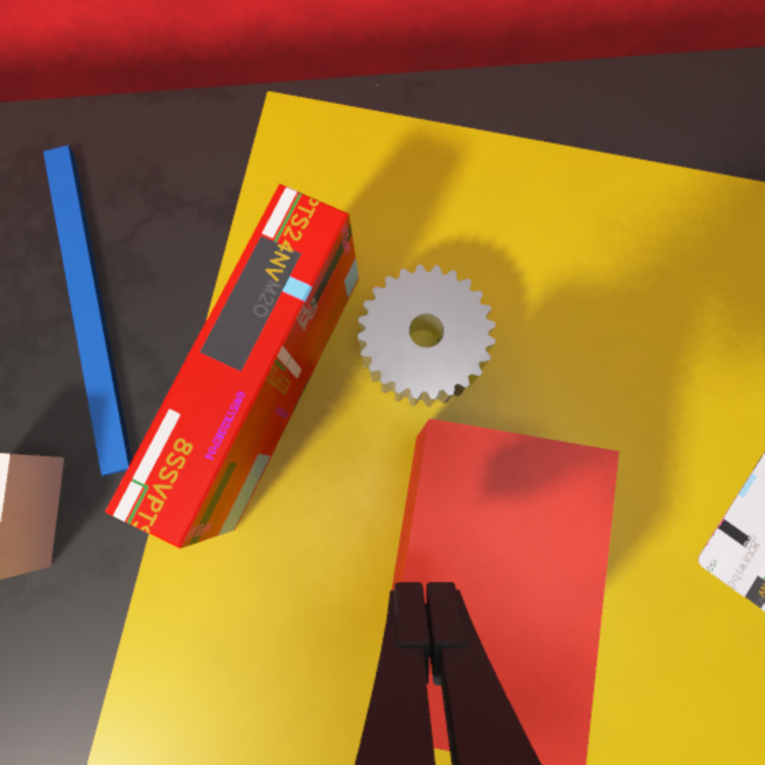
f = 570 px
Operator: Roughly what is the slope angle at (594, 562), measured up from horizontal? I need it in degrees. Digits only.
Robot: 0
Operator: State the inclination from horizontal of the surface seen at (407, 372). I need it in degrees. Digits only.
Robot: 0
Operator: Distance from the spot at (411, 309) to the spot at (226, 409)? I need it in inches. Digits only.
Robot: 3.1
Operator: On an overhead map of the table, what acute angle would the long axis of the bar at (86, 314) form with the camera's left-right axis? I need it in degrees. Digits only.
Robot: 75
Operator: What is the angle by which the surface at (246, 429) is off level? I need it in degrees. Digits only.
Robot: 89
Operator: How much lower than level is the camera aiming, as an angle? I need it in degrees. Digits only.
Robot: 80
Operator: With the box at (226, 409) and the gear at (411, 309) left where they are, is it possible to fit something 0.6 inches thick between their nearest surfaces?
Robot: no
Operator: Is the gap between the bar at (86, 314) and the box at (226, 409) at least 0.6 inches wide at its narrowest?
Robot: yes
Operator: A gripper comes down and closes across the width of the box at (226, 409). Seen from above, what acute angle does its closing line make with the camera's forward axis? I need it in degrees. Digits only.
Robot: 65
